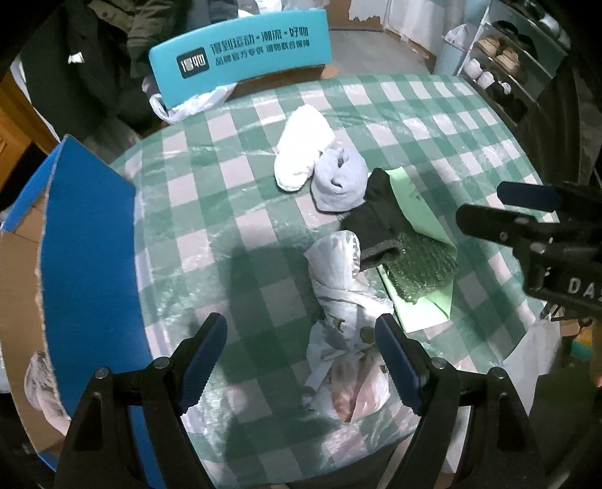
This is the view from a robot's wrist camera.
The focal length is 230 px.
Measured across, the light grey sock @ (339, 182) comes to 0.04 metres.
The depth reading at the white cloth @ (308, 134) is 0.19 metres.
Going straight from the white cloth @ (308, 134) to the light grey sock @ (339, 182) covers 0.06 metres.
